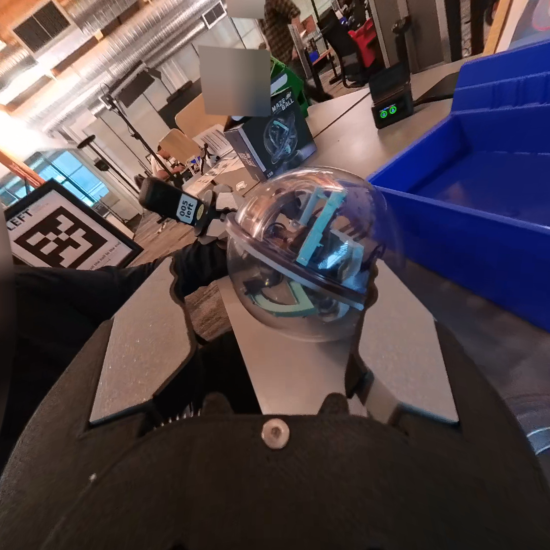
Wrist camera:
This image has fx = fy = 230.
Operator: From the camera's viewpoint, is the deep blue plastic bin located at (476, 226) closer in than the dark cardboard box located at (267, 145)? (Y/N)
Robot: Y
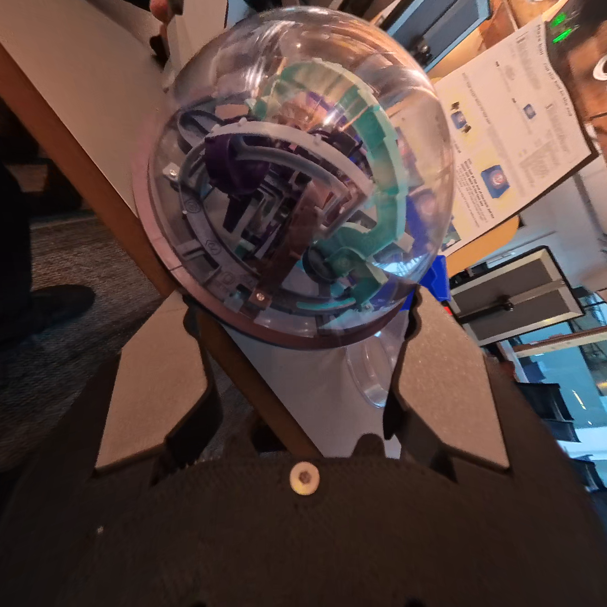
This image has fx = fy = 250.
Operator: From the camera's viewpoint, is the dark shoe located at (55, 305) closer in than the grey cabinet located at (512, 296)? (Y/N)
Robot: Y
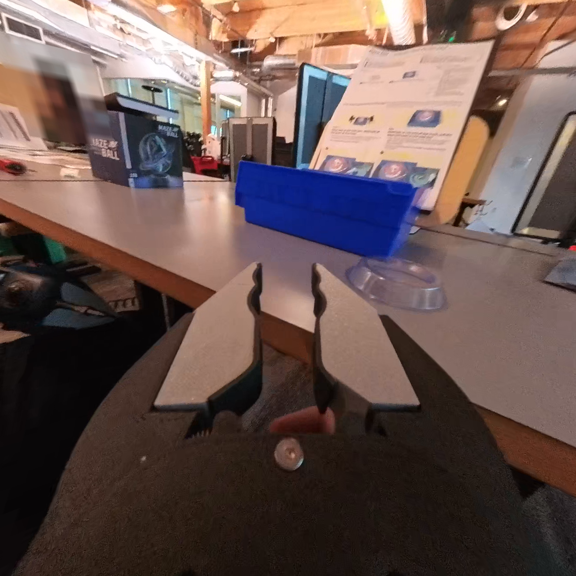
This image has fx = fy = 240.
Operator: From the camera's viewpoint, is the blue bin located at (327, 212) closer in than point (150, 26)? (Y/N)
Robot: Y
